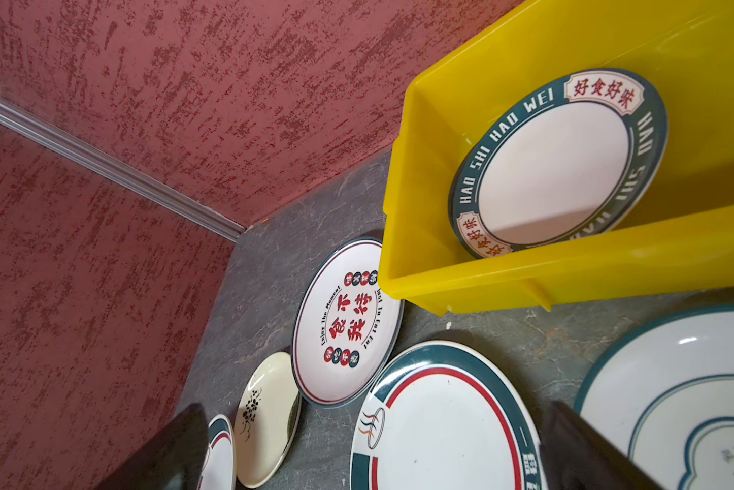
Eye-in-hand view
I need the approach-axis distance from the fingertips to the yellow plastic bin located at (732, 17). (in centimeters)
approximately 24.0 cm
I need the approach-axis distance from the fingertips to the blue-outlined plate located at (447, 475). (in centimeters)
approximately 9.9 cm
what's the side-to-side gap from the fingers to the blue-outlined plate located at (447, 475)
(in centimeters)
right by 6.5 cm
Relative to the gripper, how far over to the left or right is the yellow plastic bin located at (732, 17) (centimeters)?
right by 28.5 cm
Up-down offset from the TCP line to the yellow plastic bin located at (732, 17), per the wrist camera (centimeters)?
up by 10.7 cm
